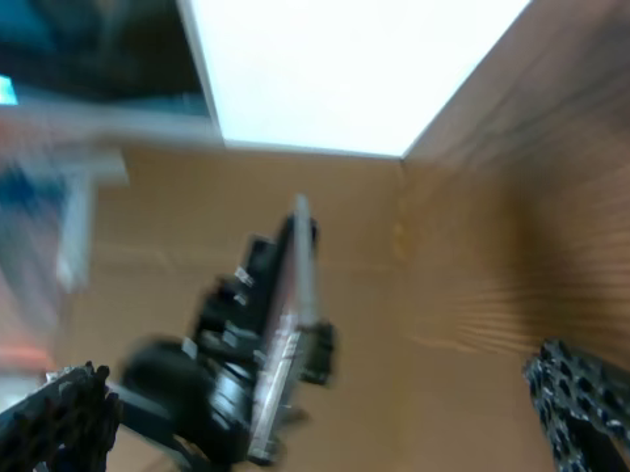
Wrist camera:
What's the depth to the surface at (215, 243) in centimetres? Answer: 76.8 cm
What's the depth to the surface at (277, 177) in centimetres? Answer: 80.7 cm
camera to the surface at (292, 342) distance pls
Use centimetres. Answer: 25.5 cm
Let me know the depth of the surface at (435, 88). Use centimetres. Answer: 60.6 cm
